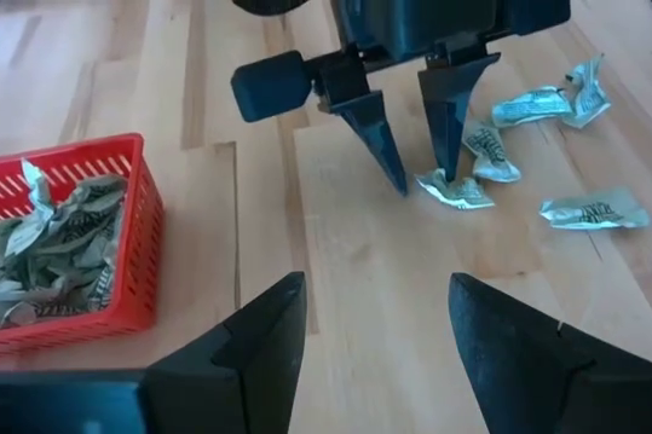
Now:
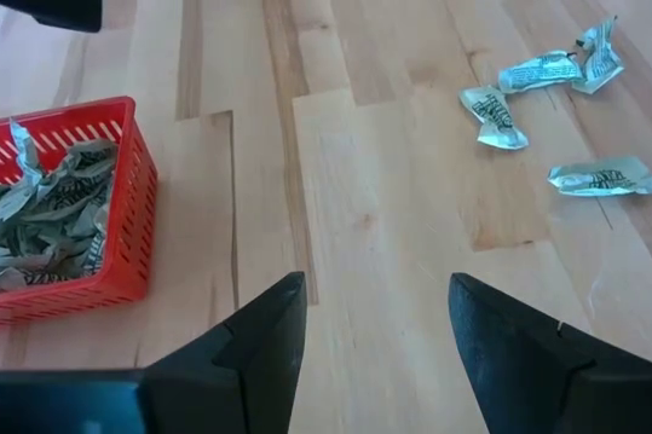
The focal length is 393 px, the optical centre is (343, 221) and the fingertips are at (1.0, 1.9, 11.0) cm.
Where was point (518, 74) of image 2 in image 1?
[510, 109]
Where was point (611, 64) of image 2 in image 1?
[599, 100]
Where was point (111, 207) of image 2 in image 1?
[120, 241]
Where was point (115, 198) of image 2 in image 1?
[123, 233]
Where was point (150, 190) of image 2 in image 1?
[156, 220]
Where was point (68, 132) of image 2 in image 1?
[78, 166]
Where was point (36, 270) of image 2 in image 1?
[46, 302]
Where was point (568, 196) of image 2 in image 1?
[559, 230]
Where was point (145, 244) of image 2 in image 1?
[151, 275]
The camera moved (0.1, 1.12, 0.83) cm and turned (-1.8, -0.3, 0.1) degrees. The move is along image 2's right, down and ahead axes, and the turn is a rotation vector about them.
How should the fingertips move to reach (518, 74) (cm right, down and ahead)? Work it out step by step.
Same point in image 1: (510, 109)
Lens distortion: small
Corrected for the turn = (510, 109) rotated by (1.8, 0.3, -0.1) degrees = (514, 95)
Shift in y = 95 − 74 = 21 px
Pixels from centre = 95 − 221 = -126 px
Depth = (focal length × move down − pixels from centre × move ahead) / shift = (393 × 1.12 − (-126) × 0.83) / 21 = (440.16 − (-104.58)) / 21 = 544.74 / 21 = 25.9 cm
Right of the camera = (x − centre x) × depth / focal length = (518 − 343) × 25.9 / 393 = 11.5 cm
Down from the camera = (y − centre y) × depth / focal length = (74 − 221) × 25.9 / 393 = -9.7 cm
From the fingertips = (right, down, depth) − fingertips = (11.5, -9.7, 25.9) − (1.0, 1.9, 11.0) = (10.5, -11.6, 14.9) cm
If I closed now, would that point be between the fingertips? no
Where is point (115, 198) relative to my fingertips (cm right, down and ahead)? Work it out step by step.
Same point in image 1: (123, 233)
Lens distortion: small
Corrected for the turn = (123, 233) rotated by (1.8, 0.3, -0.1) degrees = (126, 221)
Shift in y = 221 − 198 = 23 px
Pixels from centre = 221 − 221 = 0 px
Depth = (focal length × move down − pixels from centre × move ahead) / shift = (393 × 1.12 − 0 × 0.83) / 23 = (440.16 − 0) / 23 = 440.16 / 23 = 19.1 cm
Right of the camera = (x − centre x) × depth / focal length = (115 − 343) × 19.1 / 393 = -11.1 cm
Down from the camera = (y − centre y) × depth / focal length = (198 − 221) × 19.1 / 393 = -1.1 cm
From the fingertips = (right, down, depth) − fingertips = (-11.1, -1.1, 19.1) − (1.0, 1.9, 11.0) = (-12.1, -3.0, 8.1) cm
If I closed now, would that point be between the fingertips? no
